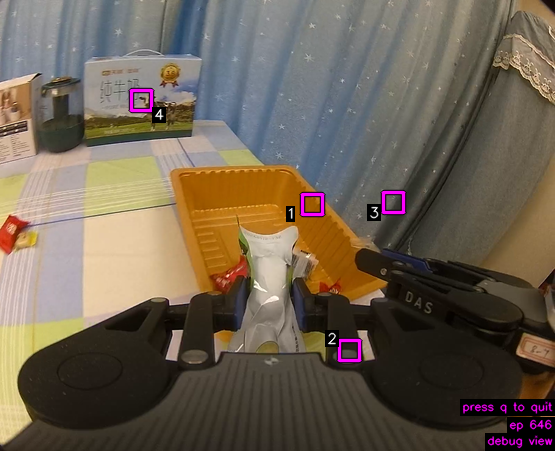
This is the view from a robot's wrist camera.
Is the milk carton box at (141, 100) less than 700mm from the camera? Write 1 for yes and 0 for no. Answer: 1
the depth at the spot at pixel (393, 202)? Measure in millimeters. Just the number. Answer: 1066
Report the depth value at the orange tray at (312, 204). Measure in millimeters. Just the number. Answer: 398
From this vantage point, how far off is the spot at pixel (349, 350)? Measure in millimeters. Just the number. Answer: 62
